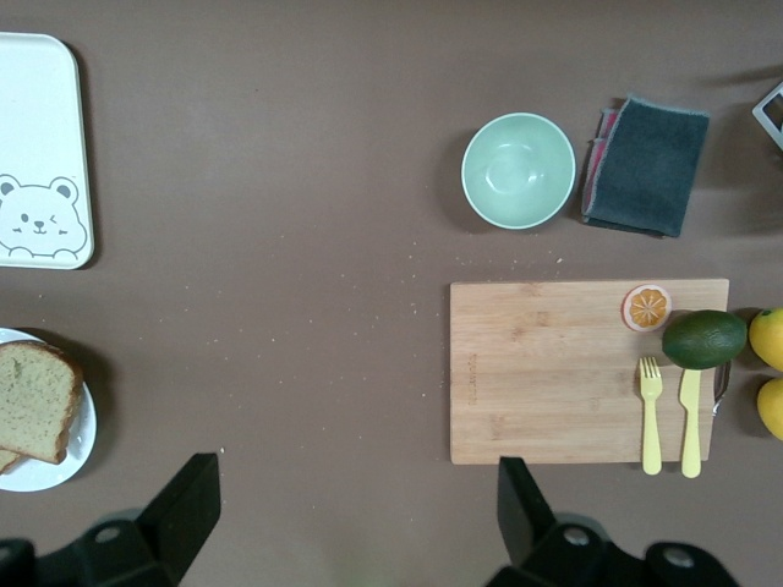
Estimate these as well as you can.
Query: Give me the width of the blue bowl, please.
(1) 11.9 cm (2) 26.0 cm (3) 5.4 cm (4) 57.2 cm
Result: (1)
